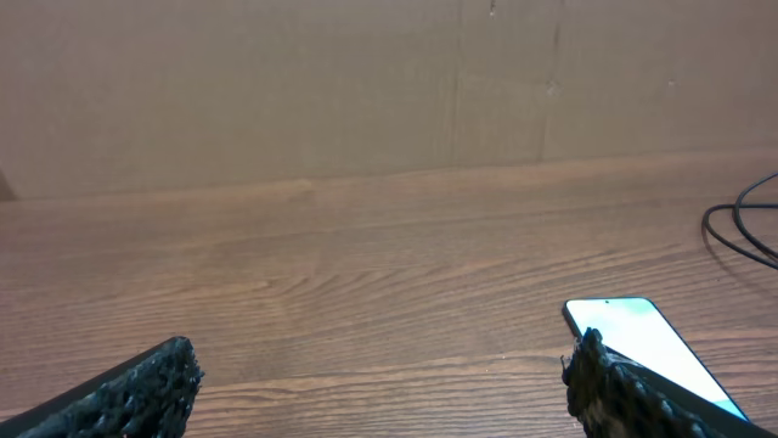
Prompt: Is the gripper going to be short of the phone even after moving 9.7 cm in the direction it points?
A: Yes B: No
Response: A

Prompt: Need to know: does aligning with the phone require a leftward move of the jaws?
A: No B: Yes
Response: A

